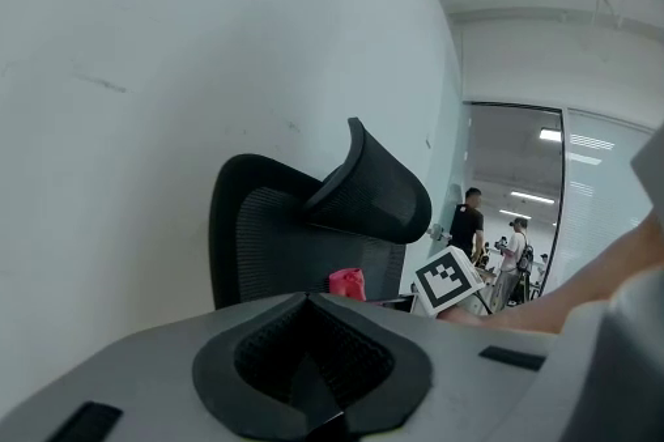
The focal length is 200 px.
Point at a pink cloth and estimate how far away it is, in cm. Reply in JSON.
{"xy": [345, 283], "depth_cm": 30.6}
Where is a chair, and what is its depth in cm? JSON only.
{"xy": [279, 243], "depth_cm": 26.3}
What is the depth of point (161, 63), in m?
0.19
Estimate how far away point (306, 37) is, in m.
0.33
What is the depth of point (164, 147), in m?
0.22
